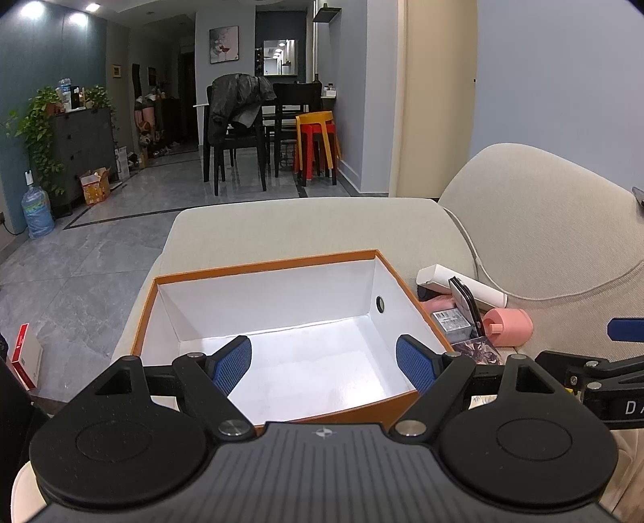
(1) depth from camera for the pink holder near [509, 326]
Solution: It's 0.41 m away.
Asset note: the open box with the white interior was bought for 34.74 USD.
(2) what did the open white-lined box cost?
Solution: 34.74 USD
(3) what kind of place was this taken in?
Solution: Inside a home, open living/dining area
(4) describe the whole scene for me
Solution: A black two-jawed gripper with blue pads is in front of an open, empty box with a white interior and orange-brown edges, resting on beige upholstered furniture. Pink items, a white box and other small things are piled to the right of it. Behind is a grey tiled floor with a dark dining table and chairs, a plant on a dark cabinet and a large water bottle.
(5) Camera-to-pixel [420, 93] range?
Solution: Roughly 1.88 m.
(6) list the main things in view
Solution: gripper, open white box, pink items, white box, cable, beige seat, dining table, chairs, stool, plant, cabinet, water bottle
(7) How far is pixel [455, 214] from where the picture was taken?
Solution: Estimated at 0.69 m.
